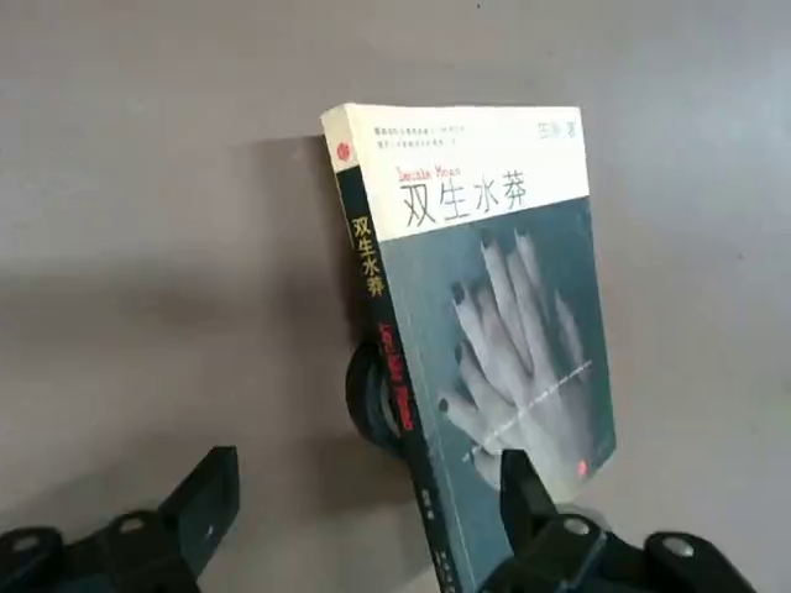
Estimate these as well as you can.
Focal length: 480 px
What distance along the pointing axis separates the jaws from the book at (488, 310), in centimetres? 6.9 centimetres forward.
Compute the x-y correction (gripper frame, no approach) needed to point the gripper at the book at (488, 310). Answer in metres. Shift 0.048 metres to the right and 0.039 metres up.
